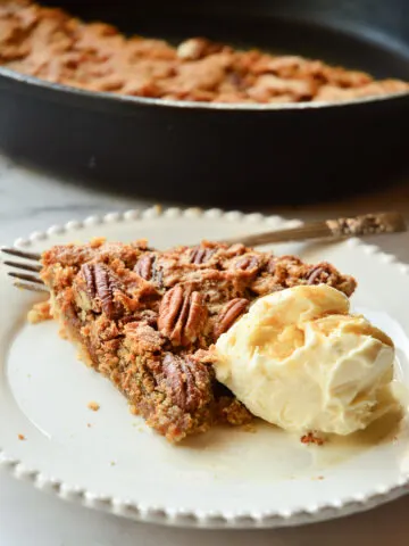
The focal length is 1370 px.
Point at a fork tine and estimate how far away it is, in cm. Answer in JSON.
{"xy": [25, 276], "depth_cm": 61.3}
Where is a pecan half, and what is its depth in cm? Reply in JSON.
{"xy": [182, 315], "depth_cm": 55.4}
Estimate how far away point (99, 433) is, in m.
0.53
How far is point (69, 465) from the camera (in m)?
0.51
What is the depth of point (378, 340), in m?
0.52
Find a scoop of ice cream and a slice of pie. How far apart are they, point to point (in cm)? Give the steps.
Scoop of ice cream: at (308, 362), depth ≈ 51.8 cm
Slice of pie: at (166, 319), depth ≈ 55.4 cm
Offset in the image plane ≈ 5.7 cm
Depth offset = 55.4 - 51.8 = 3.6 cm
Distance = √(offset in the image plane² + depth offset²) = √(5.7² + 3.6²) = 6.7 cm
